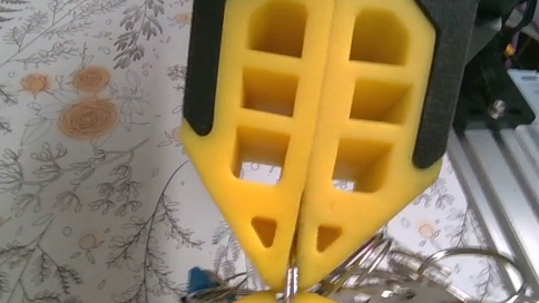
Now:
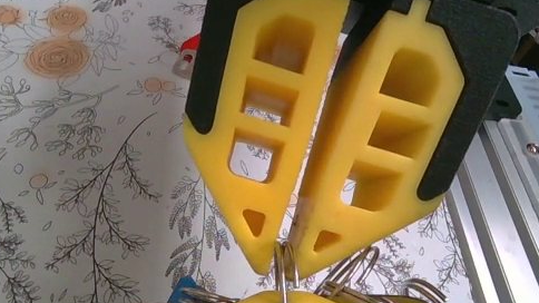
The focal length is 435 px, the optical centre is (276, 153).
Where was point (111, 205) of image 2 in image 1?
[158, 257]
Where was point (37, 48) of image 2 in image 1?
[68, 112]
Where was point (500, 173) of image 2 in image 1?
[523, 181]
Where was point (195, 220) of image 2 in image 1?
[238, 262]
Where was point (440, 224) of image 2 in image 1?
[471, 239]
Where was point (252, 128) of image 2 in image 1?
moved
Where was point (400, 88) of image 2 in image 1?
moved
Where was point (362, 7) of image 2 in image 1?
moved
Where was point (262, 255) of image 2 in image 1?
moved
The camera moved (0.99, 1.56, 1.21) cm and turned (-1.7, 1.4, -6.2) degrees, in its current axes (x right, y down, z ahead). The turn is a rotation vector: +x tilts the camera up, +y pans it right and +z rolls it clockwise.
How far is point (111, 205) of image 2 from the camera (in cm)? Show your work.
Same point in image 1: (158, 257)
Lens distortion: small
Corrected for the turn = (158, 257) rotated by (1.7, -1.4, 6.2) degrees = (137, 230)
Shift in x = 137 − 111 = 26 px
Pixels from centre = 137 − 276 = -139 px
Depth = (focal length × move right − pixels from centre × move ahead) ÷ shift = (435 × 0.99 − (-139) × 1.21) ÷ 26 = (430.65 − (-168.19)) ÷ 26 = 598.84 ÷ 26 = 23.0 cm
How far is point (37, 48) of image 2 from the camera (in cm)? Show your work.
Same point in image 1: (68, 112)
Lens distortion: small
Corrected for the turn = (68, 112) rotated by (1.7, -1.4, 6.2) degrees = (60, 75)
Shift in y = 75 − 48 = 27 px
Pixels from centre = 75 − 153 = -78 px
Depth = (focal length × move down − pixels from centre × move ahead) ÷ shift = (435 × 1.56 − (-78) × 1.21) ÷ 27 = (678.6 − (-94.38)) ÷ 27 = 772.98 ÷ 27 = 28.6 cm
